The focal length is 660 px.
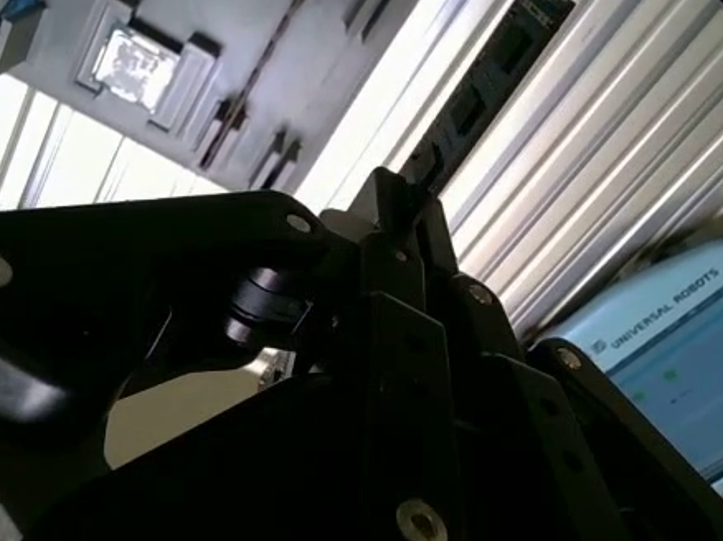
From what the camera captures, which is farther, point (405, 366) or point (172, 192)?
point (172, 192)

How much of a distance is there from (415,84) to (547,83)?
0.244 feet

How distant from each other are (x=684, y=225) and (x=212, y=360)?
39.3 cm

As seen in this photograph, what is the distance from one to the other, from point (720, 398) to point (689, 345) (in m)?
0.06

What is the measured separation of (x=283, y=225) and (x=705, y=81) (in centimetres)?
34.3

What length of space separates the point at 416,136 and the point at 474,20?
0.07 m

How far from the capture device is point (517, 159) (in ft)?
1.27

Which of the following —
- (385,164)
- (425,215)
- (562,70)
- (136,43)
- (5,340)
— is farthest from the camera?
(385,164)

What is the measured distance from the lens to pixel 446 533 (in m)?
0.07

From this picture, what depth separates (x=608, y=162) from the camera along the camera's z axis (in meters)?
0.39

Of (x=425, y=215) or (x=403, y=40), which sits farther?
(x=403, y=40)

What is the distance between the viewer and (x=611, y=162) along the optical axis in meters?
0.39

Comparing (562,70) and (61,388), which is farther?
(562,70)

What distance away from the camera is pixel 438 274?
122mm

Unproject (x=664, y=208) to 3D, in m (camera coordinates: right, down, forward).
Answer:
(0.191, -0.039, 0.407)

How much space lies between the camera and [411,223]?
0.448 feet

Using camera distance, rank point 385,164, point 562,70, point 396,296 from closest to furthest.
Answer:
point 396,296
point 562,70
point 385,164

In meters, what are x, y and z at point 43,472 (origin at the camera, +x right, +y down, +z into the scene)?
(-0.033, 0.021, 0.069)

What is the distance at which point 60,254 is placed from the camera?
7.9cm

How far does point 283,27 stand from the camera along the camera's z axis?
0.34 metres

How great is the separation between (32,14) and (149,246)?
29.8 cm

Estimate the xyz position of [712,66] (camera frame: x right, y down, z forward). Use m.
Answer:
(0.196, -0.114, 0.355)

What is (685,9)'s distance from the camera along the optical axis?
0.34 metres
